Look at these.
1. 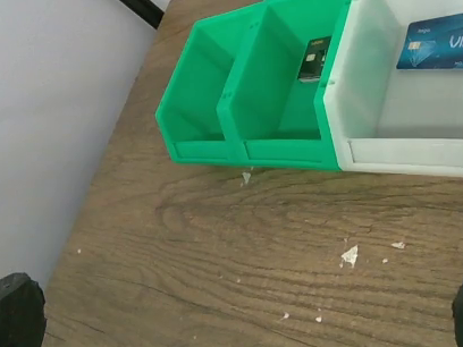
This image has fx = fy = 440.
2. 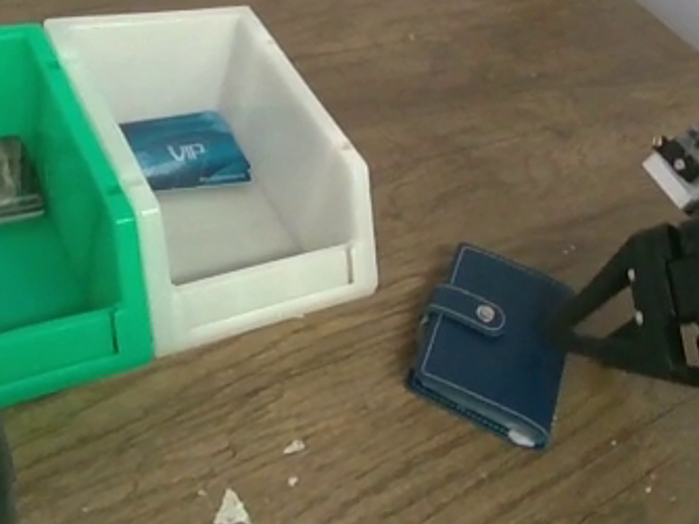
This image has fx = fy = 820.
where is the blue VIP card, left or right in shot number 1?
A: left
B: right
B
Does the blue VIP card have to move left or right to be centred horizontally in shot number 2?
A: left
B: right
B
